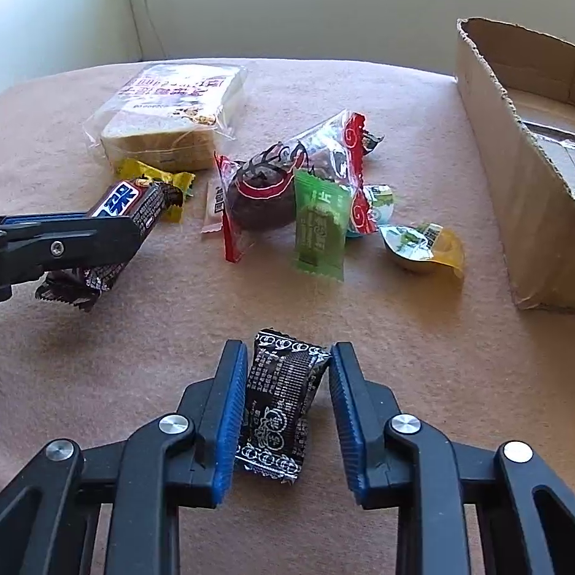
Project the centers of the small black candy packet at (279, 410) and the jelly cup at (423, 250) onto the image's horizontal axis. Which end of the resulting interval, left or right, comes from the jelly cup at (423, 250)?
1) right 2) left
1
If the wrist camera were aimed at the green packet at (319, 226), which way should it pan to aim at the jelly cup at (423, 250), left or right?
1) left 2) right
2
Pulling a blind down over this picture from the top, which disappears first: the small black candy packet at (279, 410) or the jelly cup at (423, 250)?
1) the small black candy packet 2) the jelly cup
2
